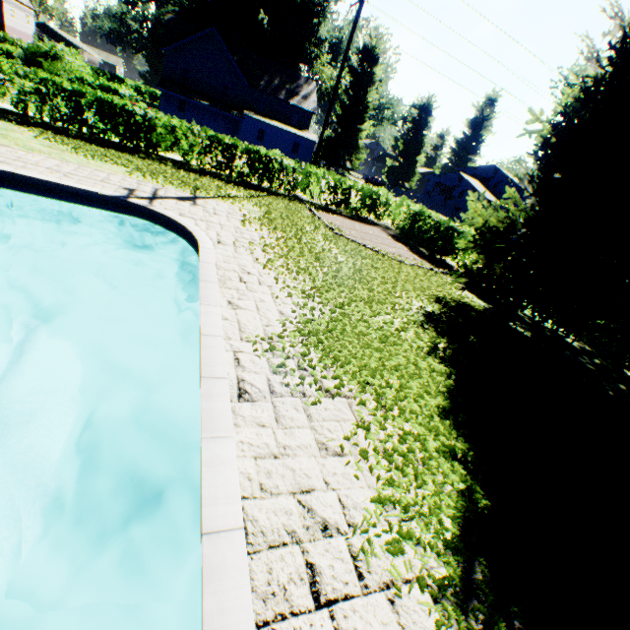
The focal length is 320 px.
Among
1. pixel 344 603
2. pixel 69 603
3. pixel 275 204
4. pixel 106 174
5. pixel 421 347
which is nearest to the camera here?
pixel 344 603

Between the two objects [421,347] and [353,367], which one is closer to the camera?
[353,367]

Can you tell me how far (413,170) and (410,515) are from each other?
61468 millimetres

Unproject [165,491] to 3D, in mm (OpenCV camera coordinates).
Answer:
(-2376, 2816, 5020)

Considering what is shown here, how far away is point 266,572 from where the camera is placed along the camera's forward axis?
7.39 feet

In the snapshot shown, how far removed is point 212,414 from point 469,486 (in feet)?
9.53

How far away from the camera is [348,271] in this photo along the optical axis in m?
8.85

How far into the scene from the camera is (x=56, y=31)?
66.2m

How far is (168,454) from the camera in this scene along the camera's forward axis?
5598mm

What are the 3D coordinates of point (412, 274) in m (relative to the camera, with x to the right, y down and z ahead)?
(3.43, -1.43, 11.04)

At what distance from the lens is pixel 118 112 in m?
12.9

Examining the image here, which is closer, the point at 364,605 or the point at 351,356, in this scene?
the point at 364,605

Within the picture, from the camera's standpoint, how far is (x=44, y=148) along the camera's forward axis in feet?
32.3

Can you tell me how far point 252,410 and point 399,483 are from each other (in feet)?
5.61

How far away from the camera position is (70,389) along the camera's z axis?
618cm

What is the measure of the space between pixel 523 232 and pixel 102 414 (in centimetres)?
1107

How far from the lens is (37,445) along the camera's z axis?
16.6ft

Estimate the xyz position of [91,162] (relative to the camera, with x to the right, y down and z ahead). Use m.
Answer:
(-7.18, -4.87, 10.09)

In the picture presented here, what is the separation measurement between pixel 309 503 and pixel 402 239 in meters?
16.0

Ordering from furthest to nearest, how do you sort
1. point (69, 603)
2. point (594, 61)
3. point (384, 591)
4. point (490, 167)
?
point (490, 167), point (594, 61), point (69, 603), point (384, 591)

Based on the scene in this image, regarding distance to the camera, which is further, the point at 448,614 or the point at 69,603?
the point at 69,603

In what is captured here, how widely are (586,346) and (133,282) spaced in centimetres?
1440

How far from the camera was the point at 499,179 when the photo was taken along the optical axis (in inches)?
2186
